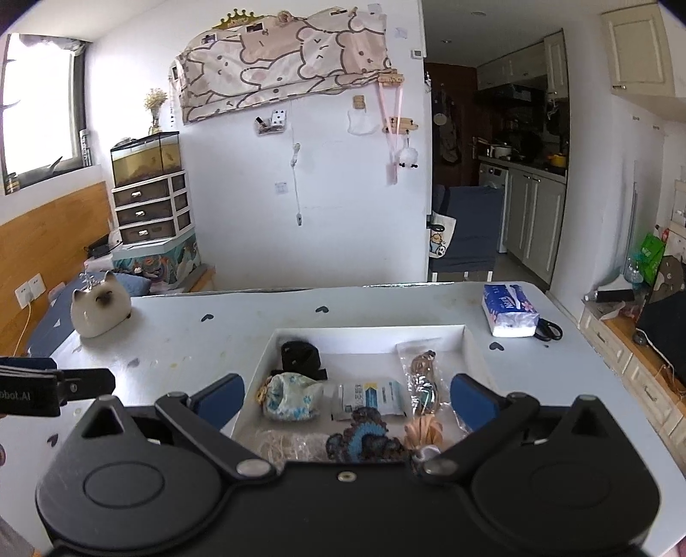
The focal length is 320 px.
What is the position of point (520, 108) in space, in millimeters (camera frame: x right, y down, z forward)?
(1760, -1963, 2530)

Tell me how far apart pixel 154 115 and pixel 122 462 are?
1581mm

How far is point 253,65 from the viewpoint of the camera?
1055 mm

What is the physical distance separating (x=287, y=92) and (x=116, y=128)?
0.925m

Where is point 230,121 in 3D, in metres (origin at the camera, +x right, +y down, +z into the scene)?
(-0.533, -0.784, 1.196)

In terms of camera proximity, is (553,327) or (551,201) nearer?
(553,327)

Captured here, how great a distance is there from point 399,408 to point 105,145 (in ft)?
6.016

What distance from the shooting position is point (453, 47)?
2094 millimetres

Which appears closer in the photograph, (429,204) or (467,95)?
(429,204)

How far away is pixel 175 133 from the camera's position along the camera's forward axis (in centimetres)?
115.6

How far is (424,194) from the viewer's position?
4.523ft

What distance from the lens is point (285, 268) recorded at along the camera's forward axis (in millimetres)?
1551

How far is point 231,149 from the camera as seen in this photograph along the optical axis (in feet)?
4.152

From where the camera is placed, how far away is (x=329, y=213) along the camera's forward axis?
1.426 m

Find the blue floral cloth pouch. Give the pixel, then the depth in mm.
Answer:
[291, 396], 388 mm

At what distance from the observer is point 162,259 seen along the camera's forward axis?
1.184m

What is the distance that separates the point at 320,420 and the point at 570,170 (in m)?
2.074

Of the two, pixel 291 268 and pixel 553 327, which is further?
pixel 291 268
